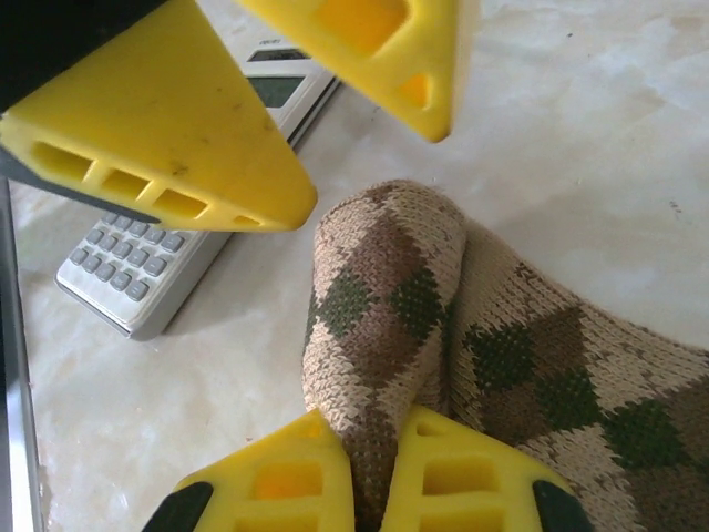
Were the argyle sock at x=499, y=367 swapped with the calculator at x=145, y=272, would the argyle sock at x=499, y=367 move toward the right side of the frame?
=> no
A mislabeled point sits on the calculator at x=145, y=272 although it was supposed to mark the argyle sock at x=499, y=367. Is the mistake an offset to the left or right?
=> left
